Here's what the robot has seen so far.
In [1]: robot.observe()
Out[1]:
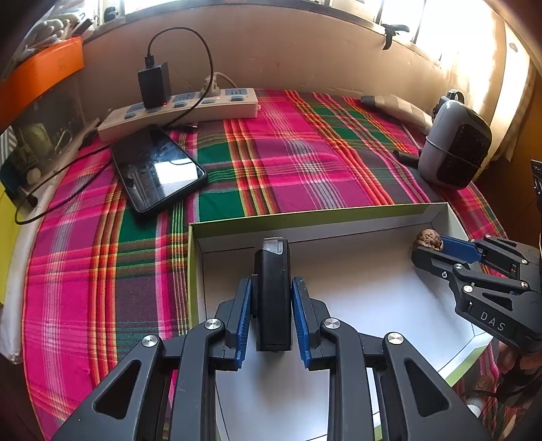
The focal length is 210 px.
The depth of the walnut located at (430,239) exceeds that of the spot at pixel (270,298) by four centimetres.
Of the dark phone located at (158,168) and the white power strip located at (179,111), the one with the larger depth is the white power strip.
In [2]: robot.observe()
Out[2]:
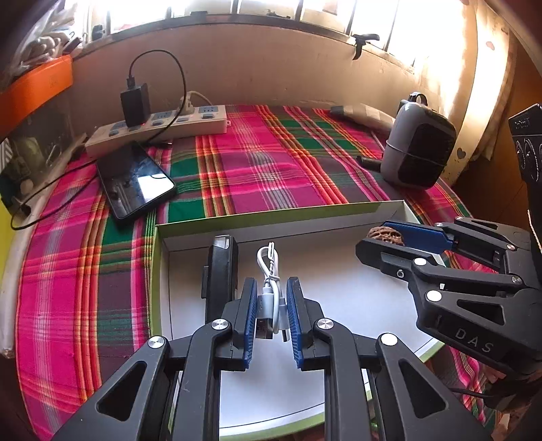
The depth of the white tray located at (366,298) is sixteen centimetres.
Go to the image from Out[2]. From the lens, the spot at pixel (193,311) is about fourteen centimetres away.
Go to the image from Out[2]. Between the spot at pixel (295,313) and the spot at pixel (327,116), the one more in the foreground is the spot at pixel (295,313).
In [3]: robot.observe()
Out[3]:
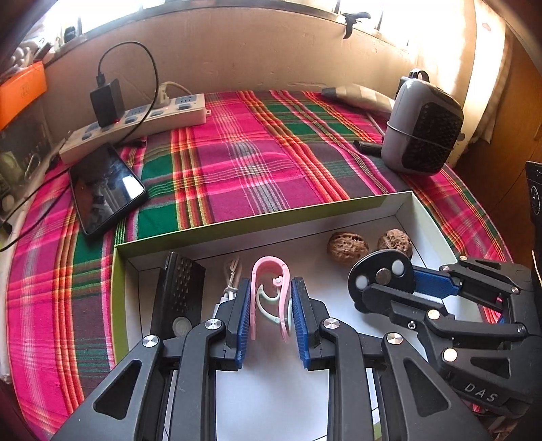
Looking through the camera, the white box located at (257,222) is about thirteen centimetres away.
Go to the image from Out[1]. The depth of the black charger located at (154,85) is twenty-one centimetres.
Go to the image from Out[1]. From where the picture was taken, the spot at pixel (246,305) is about nine centimetres away.
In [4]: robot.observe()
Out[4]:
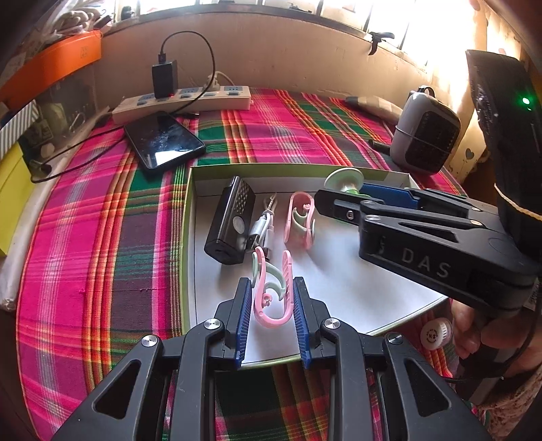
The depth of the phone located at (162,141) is twenty-two centimetres.
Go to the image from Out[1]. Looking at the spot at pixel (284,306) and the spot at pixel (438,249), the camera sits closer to the spot at pixel (284,306).
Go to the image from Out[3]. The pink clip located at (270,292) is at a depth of twelve centimetres.
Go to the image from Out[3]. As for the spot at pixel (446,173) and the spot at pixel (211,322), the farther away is the spot at pixel (446,173).
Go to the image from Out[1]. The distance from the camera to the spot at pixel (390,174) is twenty-three centimetres.
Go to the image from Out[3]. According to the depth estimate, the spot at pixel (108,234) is fourteen centimetres from the camera.
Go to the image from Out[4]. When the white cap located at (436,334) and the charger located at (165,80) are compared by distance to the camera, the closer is the white cap.
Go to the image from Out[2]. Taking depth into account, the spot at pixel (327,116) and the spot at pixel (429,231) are forty-one centimetres apart.
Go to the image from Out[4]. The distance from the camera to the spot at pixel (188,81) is thirty-seven centimetres.
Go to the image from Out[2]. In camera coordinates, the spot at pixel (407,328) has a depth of fourteen centimetres.
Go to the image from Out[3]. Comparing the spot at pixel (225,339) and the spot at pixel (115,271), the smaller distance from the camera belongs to the spot at pixel (225,339).
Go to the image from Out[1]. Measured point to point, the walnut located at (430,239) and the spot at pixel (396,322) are eight centimetres apart.
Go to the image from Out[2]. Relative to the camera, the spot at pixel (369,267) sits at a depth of eighteen centimetres.
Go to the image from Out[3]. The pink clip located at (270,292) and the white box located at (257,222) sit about four centimetres from each other.
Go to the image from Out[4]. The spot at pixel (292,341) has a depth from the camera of twelve centimetres.
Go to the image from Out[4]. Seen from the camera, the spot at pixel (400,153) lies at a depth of twenty-six centimetres.
